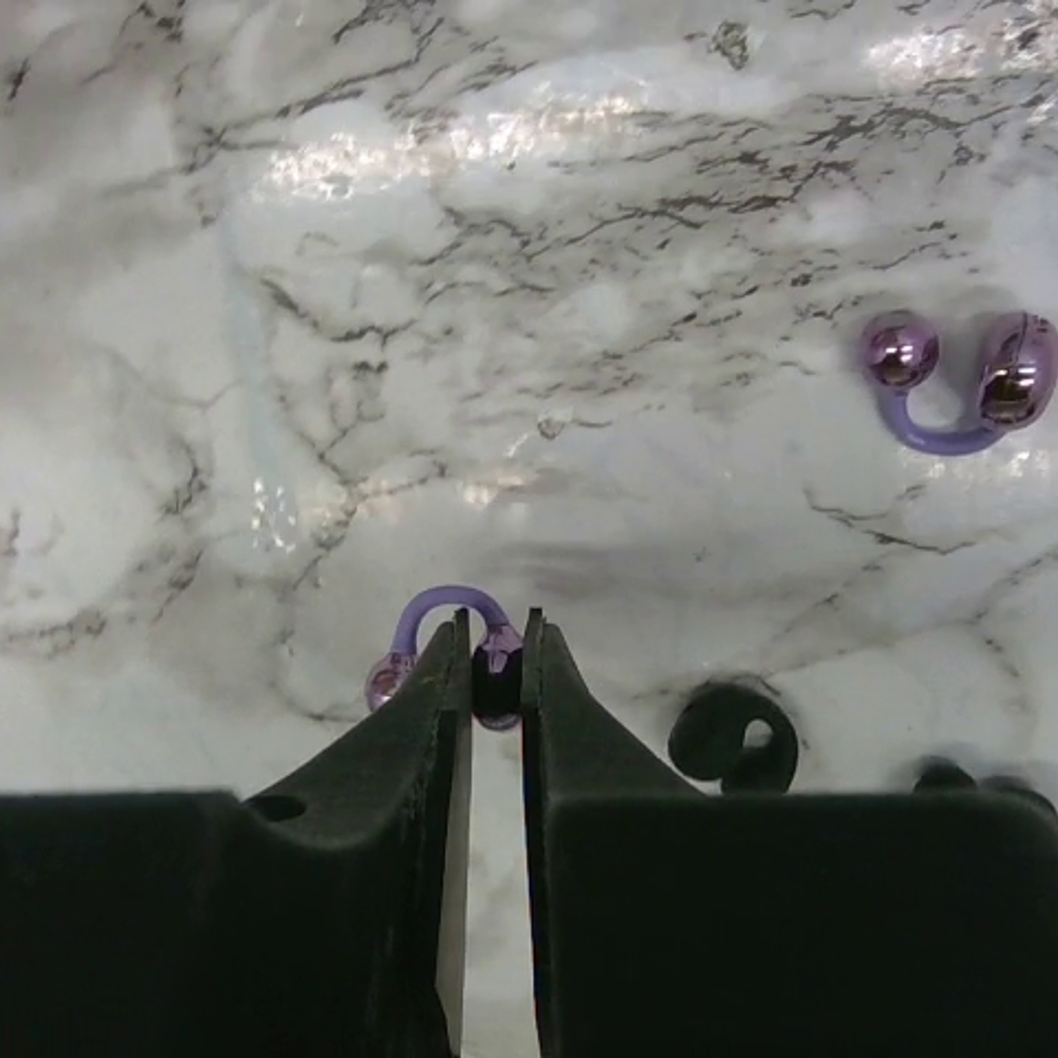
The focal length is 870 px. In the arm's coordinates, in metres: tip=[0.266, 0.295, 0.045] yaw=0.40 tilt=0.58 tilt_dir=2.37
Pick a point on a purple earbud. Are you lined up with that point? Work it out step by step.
Purple earbud: pixel (1010, 397)
Going straight down, the gripper lands at: (546, 581)
Offset right in the image ≈ 0.077 m
Offset up in the image ≈ 0.043 m
Image right, in the arm's axes = (cos(yaw), sin(yaw)) = (cos(0.40), sin(0.40)) = (0.921, 0.389)
Image up, in the arm's axes = (-sin(yaw), cos(yaw)) = (-0.389, 0.921)
Move = offset right × image right + offset up × image up = 0.077 × (0.921, 0.389) + 0.043 × (-0.389, 0.921) = (0.054, 0.070) m
Target = tip + move = (0.266, 0.295) + (0.054, 0.070) = (0.320, 0.365) m
Length of the move = √(0.054² + 0.070²) = 0.088 m
Lined up (within 0.02 m)? 0.088 ≥ 0.02, so no
